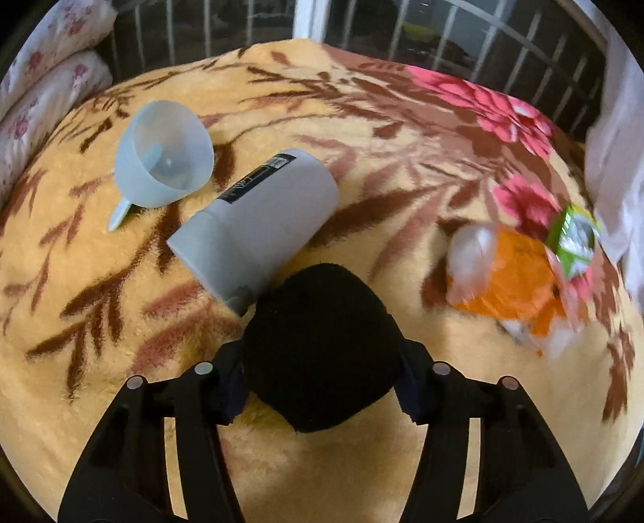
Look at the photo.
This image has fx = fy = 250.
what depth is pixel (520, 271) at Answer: About 9.0 cm.
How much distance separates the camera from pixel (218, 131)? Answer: About 17.9 cm.
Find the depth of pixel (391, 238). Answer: About 14.9 cm.
